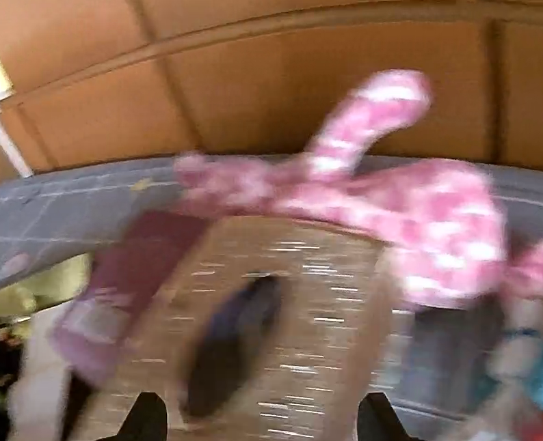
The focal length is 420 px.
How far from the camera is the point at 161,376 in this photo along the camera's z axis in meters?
0.17

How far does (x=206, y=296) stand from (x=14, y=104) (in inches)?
28.84

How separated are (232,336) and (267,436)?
0.05m

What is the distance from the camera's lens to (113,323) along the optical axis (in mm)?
217

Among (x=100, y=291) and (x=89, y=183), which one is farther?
(x=89, y=183)

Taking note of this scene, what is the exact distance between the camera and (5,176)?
1.83m

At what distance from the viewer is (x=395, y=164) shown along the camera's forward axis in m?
0.42

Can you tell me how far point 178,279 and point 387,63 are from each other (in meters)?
0.31

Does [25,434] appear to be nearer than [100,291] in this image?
No

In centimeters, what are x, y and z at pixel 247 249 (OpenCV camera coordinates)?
(-1.2, 1.5, 21.8)

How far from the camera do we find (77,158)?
0.72m

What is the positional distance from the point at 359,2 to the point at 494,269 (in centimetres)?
28.2

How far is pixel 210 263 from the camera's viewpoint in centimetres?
21.7

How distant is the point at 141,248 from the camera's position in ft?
0.84

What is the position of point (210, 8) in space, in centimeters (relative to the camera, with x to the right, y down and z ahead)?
(-6.5, -24.0, 42.5)

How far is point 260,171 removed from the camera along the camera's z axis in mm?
299

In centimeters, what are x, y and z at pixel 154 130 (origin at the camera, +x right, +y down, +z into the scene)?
(-16.9, -13.7, 59.4)

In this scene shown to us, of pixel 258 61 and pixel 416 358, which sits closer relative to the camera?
pixel 416 358

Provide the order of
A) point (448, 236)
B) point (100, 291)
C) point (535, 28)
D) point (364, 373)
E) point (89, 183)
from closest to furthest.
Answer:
point (364, 373), point (448, 236), point (100, 291), point (535, 28), point (89, 183)

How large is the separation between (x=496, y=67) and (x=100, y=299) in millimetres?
385

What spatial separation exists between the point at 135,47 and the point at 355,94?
0.37 metres

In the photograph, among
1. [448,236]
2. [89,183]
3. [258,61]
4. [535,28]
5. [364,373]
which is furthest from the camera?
[89,183]

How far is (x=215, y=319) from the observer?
0.19m
